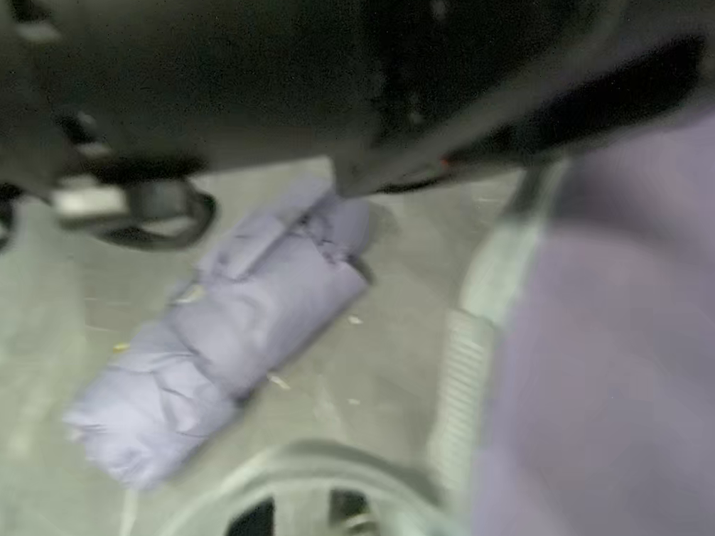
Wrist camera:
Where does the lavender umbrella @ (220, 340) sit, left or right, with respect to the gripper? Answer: left
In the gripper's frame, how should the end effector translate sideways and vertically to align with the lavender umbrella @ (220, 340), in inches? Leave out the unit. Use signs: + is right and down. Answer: [-1.2, 2.1]
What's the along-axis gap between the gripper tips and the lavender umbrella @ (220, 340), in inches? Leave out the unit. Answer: 4.2
